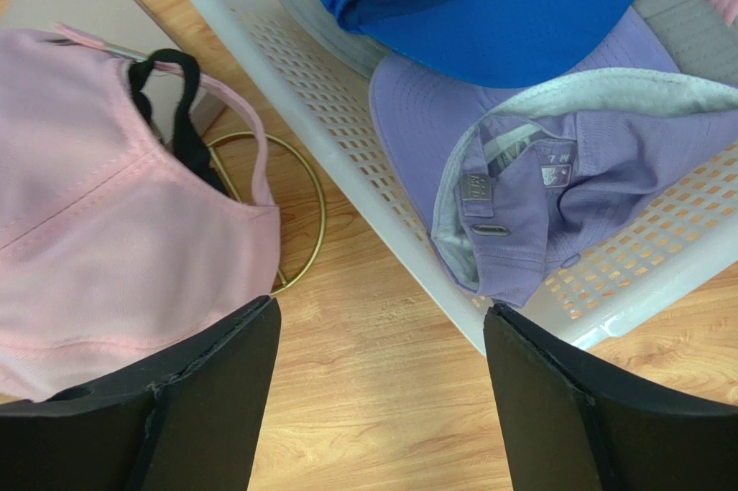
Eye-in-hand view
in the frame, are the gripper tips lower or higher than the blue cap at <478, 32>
lower

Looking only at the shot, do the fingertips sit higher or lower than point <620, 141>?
lower

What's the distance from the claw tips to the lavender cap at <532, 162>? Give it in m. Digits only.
0.192

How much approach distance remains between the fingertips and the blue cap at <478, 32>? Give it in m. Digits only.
0.198

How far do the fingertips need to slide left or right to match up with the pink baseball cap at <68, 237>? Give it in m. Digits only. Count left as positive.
+0.117

